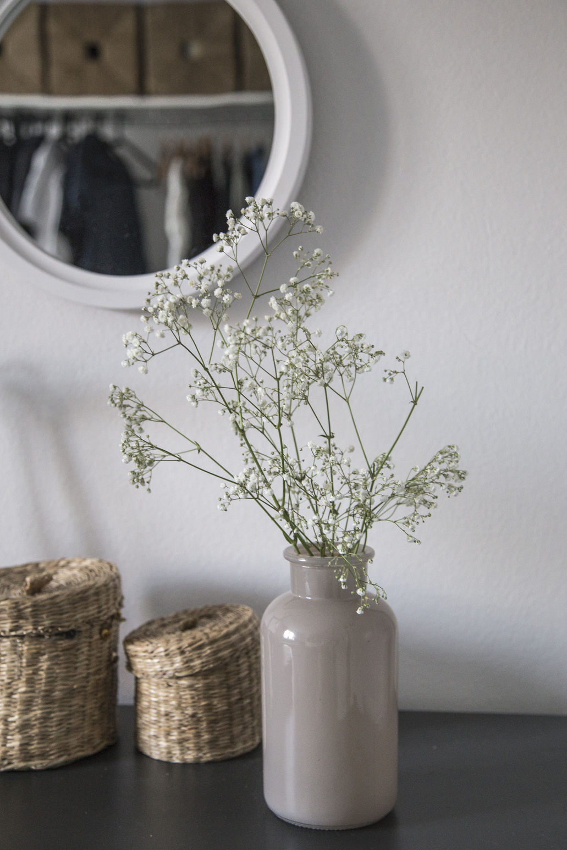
what length is the glossy taupe vase
Roughly is fine.
0.21m
How long is the basket lid at x=191, y=640 in reality? Roughly is fine.
0.12m
Teleop here, how wide is the glossy taupe vase so I can set the jaws? Roughly is fine.
0.11m
how far is it the basket lid at x=191, y=640 to the glossy taupe vase at x=327, y=702
Roughly is fine.
0.16m
